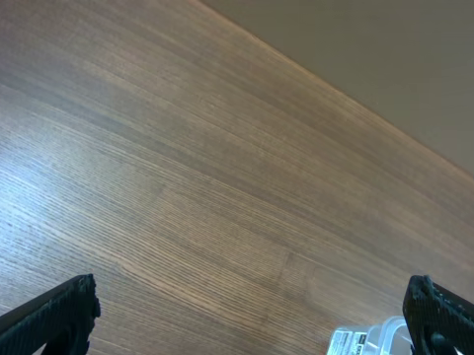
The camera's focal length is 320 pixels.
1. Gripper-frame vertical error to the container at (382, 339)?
down by 17.7 centimetres
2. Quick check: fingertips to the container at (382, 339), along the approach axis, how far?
around 11.7 centimetres
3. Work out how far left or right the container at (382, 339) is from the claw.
right by 11.4 centimetres
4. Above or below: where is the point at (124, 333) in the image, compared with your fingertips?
below
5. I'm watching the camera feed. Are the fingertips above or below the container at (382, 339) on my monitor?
above
